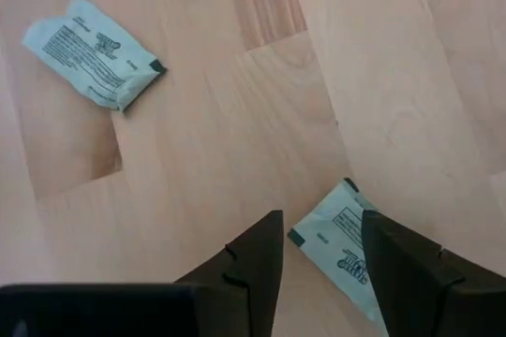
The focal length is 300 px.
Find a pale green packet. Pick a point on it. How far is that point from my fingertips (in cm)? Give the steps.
Where the fingertips would meet: pixel (321, 221), depth ≈ 10.9 cm
Pale green packet: pixel (81, 43), depth ≈ 13.9 cm
Forward = object depth − fingertip depth = 13.9 − 10.9 = 3.0 cm
Right of the fingertips ≈ -10.8 cm
Down from the fingertips ≈ -7.7 cm
Total distance = √(forward² + right² + down²) = √(3.0² + (-10.8)² + (-7.7)²) = 13.6 cm
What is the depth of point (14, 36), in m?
0.14
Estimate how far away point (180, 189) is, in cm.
12.9
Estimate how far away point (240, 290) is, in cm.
5.5
